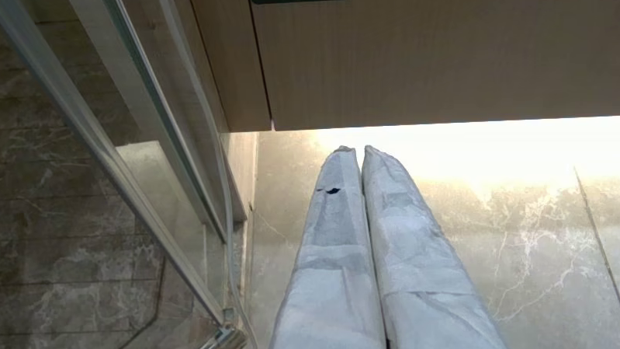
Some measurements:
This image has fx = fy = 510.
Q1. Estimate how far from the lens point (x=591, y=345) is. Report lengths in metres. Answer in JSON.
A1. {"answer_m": 0.719}

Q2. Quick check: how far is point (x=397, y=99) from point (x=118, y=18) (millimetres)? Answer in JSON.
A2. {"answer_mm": 357}

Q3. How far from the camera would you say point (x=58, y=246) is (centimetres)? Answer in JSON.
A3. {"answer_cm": 81.9}

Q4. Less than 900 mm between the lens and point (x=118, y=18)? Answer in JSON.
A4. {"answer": true}

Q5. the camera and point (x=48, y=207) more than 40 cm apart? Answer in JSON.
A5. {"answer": true}

